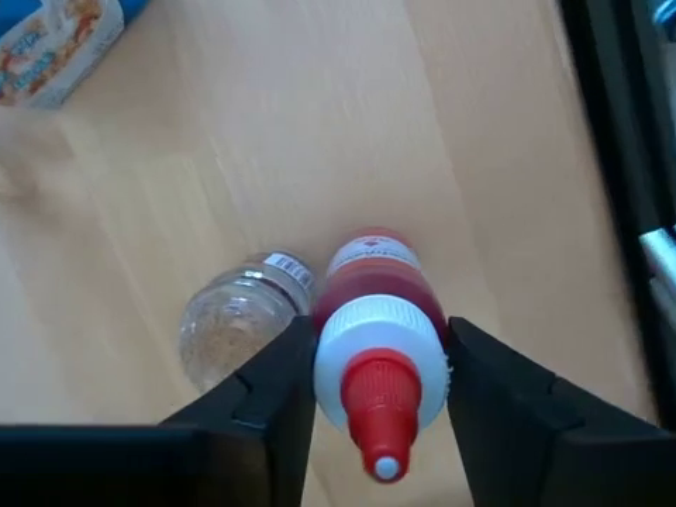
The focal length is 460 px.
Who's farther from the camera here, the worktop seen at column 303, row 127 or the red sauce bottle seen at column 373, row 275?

worktop

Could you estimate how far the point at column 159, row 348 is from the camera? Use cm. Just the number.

19.6

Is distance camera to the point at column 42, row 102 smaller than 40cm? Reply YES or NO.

YES

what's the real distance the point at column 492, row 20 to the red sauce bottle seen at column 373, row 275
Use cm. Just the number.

11.2

